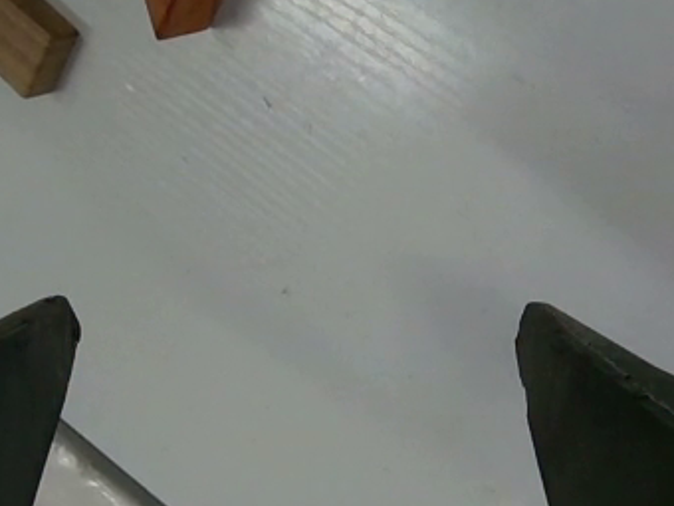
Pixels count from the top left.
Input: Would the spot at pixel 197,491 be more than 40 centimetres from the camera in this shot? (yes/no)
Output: No.
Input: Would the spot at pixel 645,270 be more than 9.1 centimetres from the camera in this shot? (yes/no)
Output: Yes.
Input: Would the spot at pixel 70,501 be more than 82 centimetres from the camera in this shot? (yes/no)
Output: No.
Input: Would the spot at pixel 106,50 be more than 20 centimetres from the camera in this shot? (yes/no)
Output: Yes.
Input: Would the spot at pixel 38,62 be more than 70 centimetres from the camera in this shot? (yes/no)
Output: No.
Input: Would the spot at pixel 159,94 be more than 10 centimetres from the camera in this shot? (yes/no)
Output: Yes.
